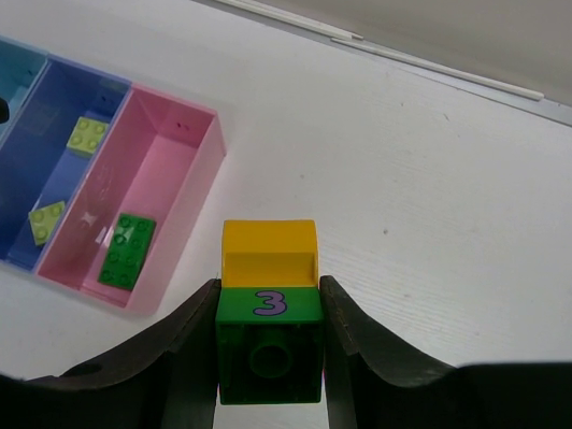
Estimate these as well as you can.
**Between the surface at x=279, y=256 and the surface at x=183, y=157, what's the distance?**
I get 28.8cm.

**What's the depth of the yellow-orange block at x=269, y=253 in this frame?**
Somewhere near 13.9cm.

